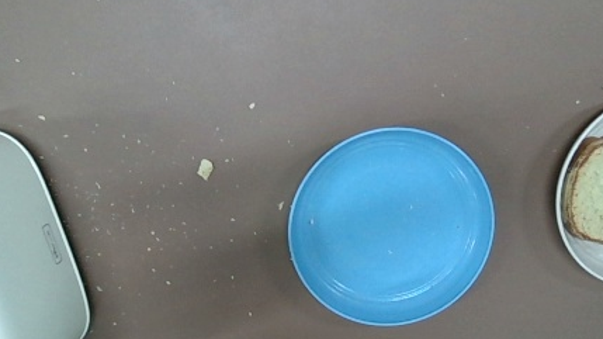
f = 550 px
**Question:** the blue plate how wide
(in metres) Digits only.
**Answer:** 0.198

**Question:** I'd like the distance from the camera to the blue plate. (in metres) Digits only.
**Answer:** 0.532

